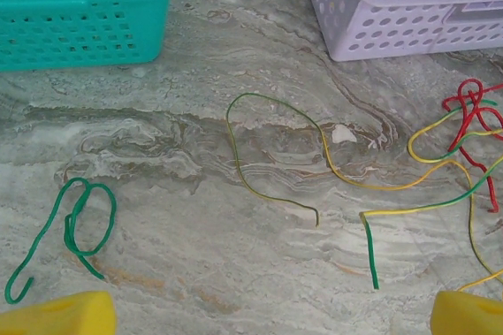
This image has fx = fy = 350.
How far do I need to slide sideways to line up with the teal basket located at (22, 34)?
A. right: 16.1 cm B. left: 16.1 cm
B
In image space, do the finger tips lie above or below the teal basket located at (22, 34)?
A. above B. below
B
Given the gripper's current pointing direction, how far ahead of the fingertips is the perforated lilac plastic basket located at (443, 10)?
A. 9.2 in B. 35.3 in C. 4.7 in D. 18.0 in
A
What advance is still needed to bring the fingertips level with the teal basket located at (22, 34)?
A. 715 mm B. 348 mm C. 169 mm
C
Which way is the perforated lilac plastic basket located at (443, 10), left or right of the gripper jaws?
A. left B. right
B
